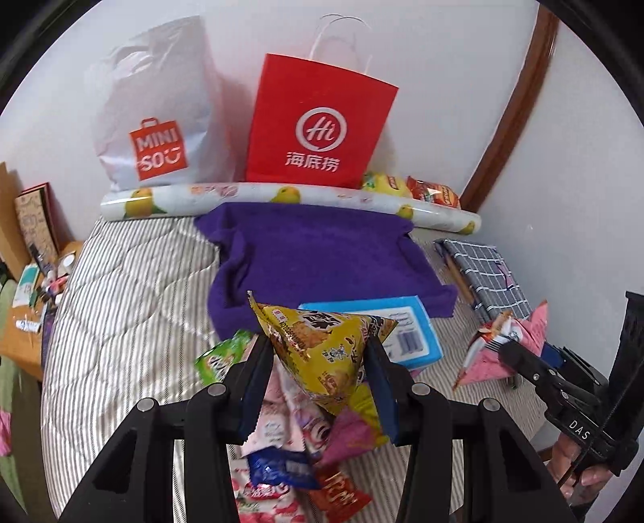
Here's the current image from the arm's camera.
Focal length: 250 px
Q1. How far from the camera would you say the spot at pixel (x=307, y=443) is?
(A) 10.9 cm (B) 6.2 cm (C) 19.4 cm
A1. (C) 19.4 cm

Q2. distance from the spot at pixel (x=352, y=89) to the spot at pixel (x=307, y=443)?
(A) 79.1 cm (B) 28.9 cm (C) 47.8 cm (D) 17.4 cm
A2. (C) 47.8 cm

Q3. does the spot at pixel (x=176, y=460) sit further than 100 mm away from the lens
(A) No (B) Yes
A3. (B) Yes

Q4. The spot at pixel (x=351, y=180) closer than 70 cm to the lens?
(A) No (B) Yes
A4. (B) Yes

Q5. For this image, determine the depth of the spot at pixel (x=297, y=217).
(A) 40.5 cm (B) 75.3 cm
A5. (A) 40.5 cm

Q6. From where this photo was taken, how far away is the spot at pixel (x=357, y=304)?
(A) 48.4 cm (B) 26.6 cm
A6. (B) 26.6 cm

